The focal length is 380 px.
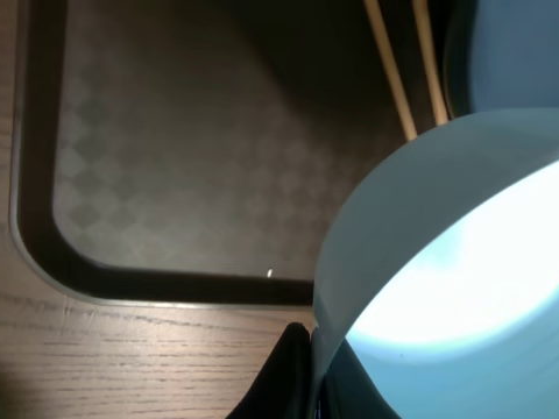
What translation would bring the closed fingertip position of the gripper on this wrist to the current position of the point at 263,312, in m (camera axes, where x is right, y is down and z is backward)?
(-0.016, 0.034, -0.157)

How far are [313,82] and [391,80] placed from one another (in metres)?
0.050

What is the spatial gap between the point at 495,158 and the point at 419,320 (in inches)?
3.22

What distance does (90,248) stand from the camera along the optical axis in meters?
0.208

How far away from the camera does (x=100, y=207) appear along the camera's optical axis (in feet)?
0.668

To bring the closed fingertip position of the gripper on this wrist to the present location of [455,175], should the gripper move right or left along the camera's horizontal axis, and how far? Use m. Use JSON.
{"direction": "right", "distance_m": 0.028}

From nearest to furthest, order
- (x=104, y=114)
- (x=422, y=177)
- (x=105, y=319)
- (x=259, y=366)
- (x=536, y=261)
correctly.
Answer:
1. (x=422, y=177)
2. (x=536, y=261)
3. (x=104, y=114)
4. (x=105, y=319)
5. (x=259, y=366)

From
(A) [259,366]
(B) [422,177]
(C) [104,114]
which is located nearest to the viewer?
(B) [422,177]

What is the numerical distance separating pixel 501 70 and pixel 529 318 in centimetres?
18.2

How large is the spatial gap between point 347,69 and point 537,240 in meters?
0.139

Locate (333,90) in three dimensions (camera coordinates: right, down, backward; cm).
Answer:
(3.2, -6.9, -21.6)

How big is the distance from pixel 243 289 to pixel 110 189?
0.096 metres

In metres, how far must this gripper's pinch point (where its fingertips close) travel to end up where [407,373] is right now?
0.059

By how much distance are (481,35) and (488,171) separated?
21.3 centimetres

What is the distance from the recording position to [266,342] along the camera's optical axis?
0.259m

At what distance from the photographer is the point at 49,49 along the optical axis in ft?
0.582

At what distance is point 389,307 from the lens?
0.128m

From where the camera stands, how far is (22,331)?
21.4 cm

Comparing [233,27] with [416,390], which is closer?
[416,390]

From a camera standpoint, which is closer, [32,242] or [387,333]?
[387,333]

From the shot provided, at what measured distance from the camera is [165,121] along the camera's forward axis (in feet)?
0.652

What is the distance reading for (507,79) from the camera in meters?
0.244

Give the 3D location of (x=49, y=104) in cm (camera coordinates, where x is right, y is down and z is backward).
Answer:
(-10.7, -4.9, -18.4)

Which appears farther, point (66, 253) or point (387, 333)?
point (66, 253)

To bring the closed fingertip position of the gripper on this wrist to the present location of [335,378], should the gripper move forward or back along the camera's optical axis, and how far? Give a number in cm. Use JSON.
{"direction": "back", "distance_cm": 2.9}

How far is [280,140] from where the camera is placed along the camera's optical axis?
0.712 feet

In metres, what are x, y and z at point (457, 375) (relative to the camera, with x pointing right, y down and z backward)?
(0.065, 0.060, -0.132)
